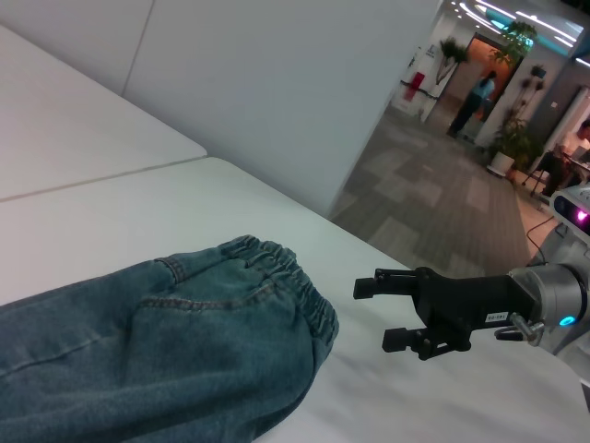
From the viewpoint of this shot, is the spot at (x=146, y=181) under 160 cm away? Yes or no?
yes
Camera distance of the spot at (x=483, y=106) in centimeters?
610.6
If I drew a straight line from the spot at (x=492, y=361) to the spot at (x=234, y=135), how long would it be in centimeters?
48.6
